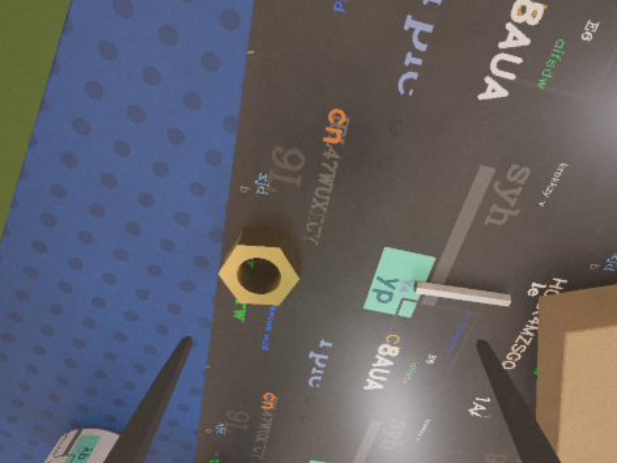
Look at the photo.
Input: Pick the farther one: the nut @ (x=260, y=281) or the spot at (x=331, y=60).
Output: nut @ (x=260, y=281)
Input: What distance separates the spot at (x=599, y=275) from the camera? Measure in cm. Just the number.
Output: 22
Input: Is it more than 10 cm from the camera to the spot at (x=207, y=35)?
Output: yes
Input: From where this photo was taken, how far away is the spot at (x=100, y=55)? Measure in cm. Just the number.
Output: 19
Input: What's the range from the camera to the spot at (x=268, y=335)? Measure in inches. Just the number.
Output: 10
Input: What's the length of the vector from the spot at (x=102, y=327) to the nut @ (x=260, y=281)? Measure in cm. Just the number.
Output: 12
